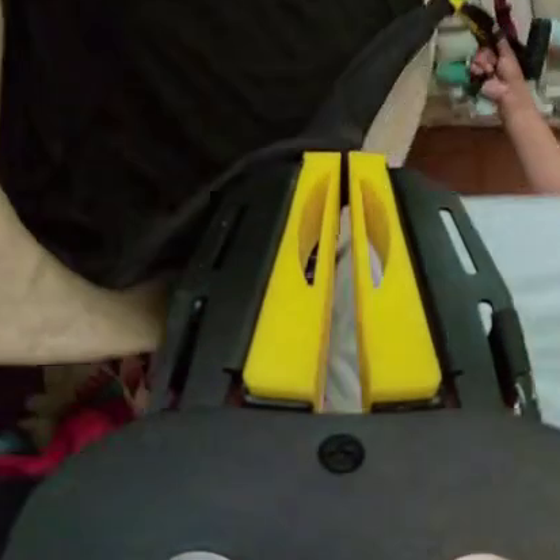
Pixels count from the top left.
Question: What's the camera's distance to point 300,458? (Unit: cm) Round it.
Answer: 6

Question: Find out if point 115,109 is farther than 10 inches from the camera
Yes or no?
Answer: No

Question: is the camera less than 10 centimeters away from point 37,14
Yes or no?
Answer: No

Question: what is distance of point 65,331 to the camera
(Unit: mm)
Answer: 210

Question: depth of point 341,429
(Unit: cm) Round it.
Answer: 6

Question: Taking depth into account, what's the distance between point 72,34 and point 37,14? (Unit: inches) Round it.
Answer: 1

